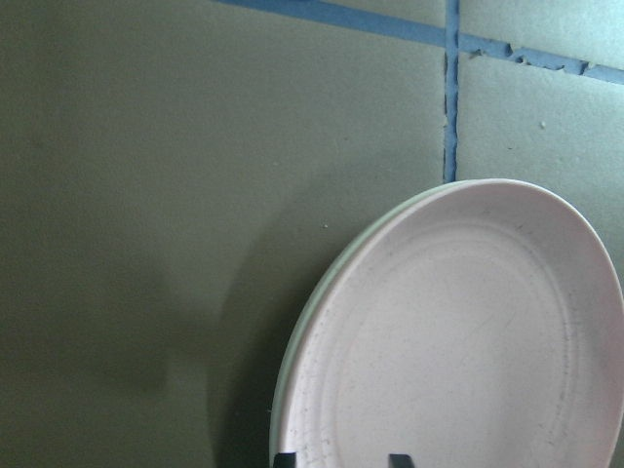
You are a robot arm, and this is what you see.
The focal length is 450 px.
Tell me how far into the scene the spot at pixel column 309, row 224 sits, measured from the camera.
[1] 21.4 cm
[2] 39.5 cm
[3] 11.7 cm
1
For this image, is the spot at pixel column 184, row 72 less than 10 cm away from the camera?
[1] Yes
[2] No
2
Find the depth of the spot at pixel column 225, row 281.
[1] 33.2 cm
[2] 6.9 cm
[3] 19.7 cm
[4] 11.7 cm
3
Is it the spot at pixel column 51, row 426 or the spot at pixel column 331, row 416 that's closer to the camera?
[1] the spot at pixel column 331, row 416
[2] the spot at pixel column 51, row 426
2
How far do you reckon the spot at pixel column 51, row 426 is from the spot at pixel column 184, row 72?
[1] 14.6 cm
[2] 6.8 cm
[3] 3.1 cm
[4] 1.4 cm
1
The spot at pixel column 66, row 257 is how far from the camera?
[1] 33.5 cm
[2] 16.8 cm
2
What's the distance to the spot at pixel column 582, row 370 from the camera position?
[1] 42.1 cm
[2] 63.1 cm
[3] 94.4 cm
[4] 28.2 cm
4
